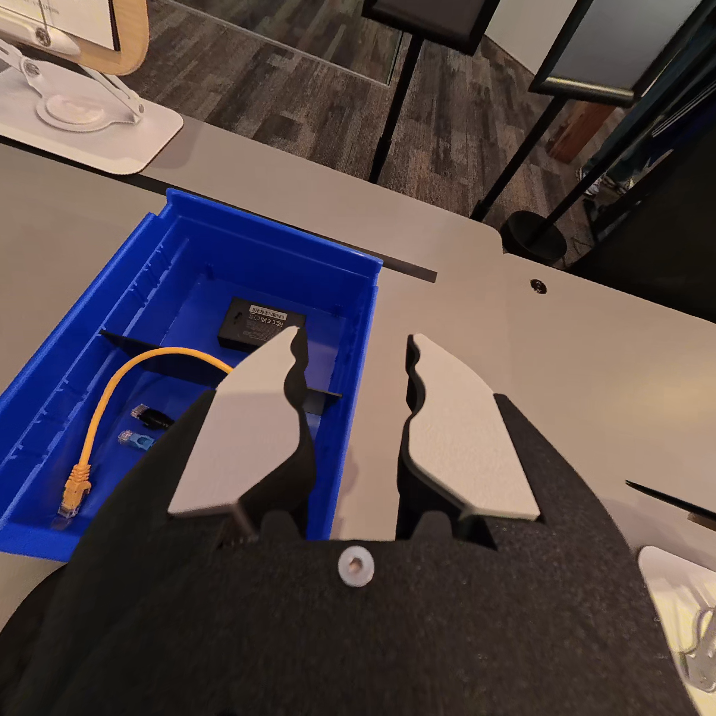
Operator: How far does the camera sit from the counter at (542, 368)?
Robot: 47.9 cm
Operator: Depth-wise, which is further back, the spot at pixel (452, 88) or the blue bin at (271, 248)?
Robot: the spot at pixel (452, 88)
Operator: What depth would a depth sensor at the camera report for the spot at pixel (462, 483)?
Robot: 6.6 cm
